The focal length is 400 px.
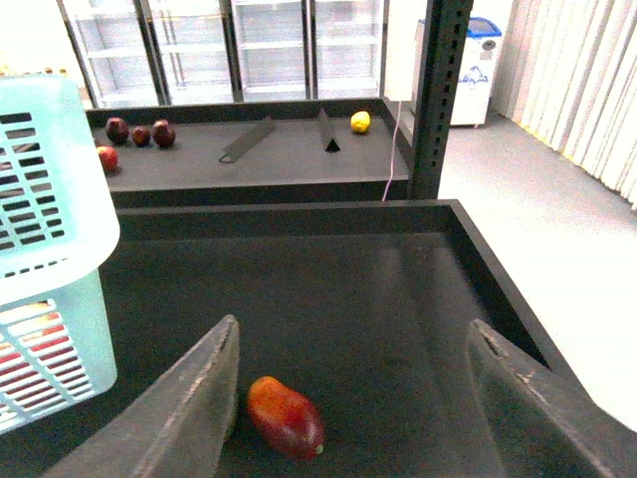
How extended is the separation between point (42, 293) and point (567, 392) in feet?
0.75

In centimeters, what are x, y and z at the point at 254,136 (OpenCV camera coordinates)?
(-21.9, -36.4, 134.9)

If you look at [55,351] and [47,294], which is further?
[55,351]

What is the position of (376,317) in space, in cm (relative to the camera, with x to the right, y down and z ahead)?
(9.8, 12.4, 66.8)

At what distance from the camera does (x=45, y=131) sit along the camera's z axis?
375 millimetres

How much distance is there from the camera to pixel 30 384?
288 mm

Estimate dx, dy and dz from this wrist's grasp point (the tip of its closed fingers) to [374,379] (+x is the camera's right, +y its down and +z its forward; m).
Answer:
(0.071, 0.169, 0.458)

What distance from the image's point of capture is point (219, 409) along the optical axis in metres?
0.09

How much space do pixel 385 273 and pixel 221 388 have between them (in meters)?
0.70

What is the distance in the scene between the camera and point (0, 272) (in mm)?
421

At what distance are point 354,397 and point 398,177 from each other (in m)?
0.56

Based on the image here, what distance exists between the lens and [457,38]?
2.223 feet

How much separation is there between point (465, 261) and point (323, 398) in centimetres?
39.6

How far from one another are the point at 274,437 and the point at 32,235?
34.8cm

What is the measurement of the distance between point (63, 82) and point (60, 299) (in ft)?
0.75

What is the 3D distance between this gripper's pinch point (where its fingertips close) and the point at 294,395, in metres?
0.42

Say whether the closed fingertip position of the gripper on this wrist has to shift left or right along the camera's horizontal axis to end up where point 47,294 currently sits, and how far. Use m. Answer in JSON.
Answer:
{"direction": "left", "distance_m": 0.152}

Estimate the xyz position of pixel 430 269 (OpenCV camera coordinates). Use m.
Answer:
(0.217, 0.050, 0.771)

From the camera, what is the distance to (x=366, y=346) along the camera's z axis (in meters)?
0.61

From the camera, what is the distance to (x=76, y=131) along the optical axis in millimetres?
308

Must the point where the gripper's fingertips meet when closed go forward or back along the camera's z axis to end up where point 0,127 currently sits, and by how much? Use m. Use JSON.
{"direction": "forward", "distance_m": 0.257}

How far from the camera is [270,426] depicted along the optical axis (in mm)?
463

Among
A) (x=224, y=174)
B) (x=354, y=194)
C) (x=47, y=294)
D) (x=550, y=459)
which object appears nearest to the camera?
(x=550, y=459)

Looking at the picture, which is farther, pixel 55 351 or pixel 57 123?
pixel 57 123

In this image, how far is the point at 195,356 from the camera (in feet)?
0.26

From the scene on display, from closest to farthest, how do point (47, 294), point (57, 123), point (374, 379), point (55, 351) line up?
point (47, 294) → point (55, 351) → point (57, 123) → point (374, 379)

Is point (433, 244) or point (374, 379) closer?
point (374, 379)
